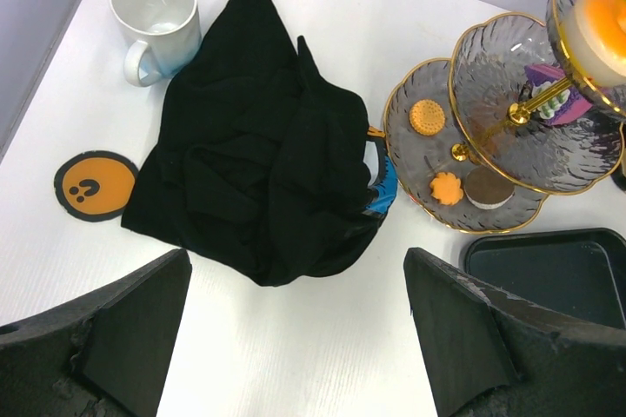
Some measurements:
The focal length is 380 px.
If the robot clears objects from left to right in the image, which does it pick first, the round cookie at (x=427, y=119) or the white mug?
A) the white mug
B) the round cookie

A

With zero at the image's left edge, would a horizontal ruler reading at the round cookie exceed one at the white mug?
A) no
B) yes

B

